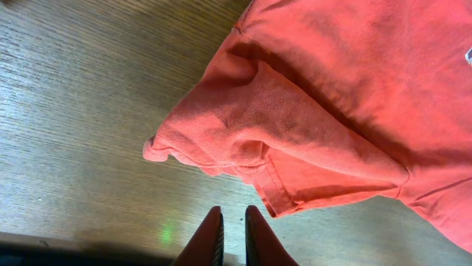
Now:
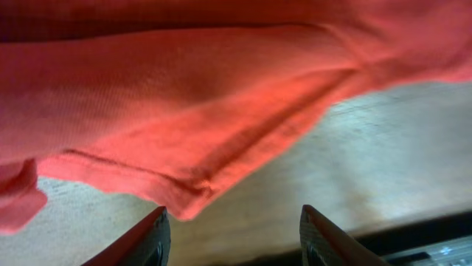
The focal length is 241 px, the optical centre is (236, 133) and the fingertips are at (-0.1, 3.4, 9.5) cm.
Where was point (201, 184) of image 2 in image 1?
[299, 201]
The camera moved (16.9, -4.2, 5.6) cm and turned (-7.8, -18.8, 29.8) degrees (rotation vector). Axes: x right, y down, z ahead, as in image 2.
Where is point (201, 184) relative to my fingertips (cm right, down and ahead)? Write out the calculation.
Same point in image 1: (299, 201)
Lens distortion: small
With the camera's turn undone = (299, 201) rotated by (7.8, 18.8, -29.8) degrees = (412, 108)
Shift in x = 412 − 201 = 211 px
Pixels from centre = 412 − 236 = 176 px
Depth = (focal length × move right − pixels from centre × move ahead) ÷ shift = (241 × 16.9 − 176 × 5.6) ÷ 211 = (4072.9 − 985.6) ÷ 211 = 3087.3 ÷ 211 = 14.6 cm
Right of the camera = (x − centre x) × depth ÷ focal length = (201 − 236) × 14.6 ÷ 241 = -2.1 cm
Down from the camera = (y − centre y) × depth ÷ focal length = (184 − 133) × 14.6 ÷ 241 = 3.1 cm
From the fingertips = (right, down, depth) − fingertips = (-2.1, 3.1, 14.6) − (-0.1, 3.4, 9.5) = (-2.0, -0.3, 5.1) cm
Between the fingers? no
